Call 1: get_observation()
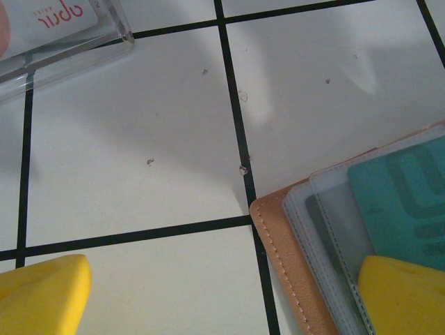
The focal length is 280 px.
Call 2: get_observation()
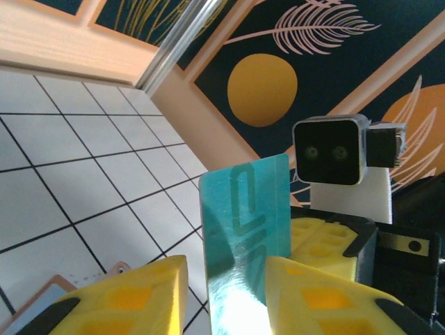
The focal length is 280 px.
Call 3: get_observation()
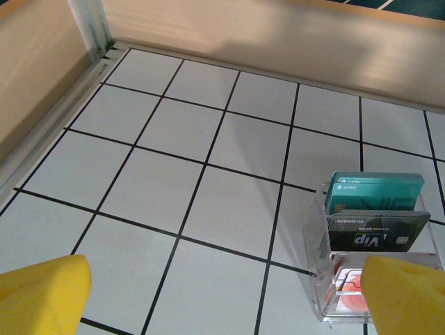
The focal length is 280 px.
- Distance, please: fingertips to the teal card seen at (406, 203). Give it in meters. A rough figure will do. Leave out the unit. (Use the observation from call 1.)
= 0.07
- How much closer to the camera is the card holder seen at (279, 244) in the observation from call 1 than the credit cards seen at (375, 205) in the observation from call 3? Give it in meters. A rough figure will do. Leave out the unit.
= 0.16
